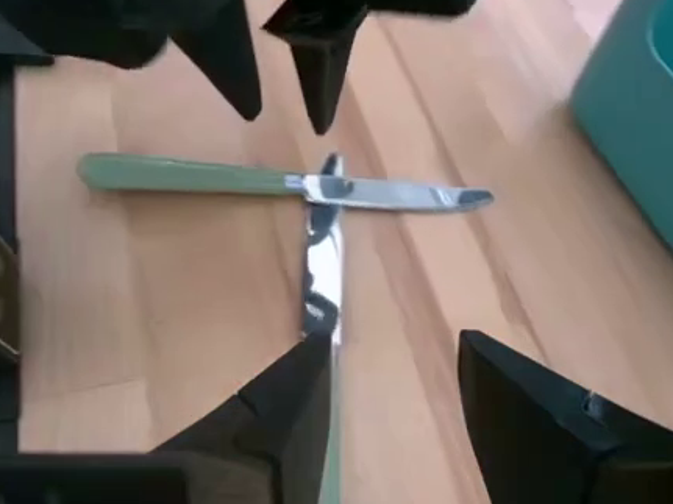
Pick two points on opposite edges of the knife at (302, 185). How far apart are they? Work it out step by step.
Real span ≈ 21.5 cm
Opposite edges: (78, 169), (492, 200)
Span in the image = sqrt((492 - 78)^2 + (200 - 169)^2) = 415 px
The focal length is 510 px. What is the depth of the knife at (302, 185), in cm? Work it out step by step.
Distance from the camera = focal length * real span / span in the image = 510 * 21.5 / 415 = 26.4 cm
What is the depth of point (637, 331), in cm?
26.4
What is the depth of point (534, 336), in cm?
24.7
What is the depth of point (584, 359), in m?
0.247
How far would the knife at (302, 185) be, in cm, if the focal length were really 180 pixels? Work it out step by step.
Distance from the camera = focal length * real span / span in the image = 180 * 21.5 / 415 = 9.3 cm
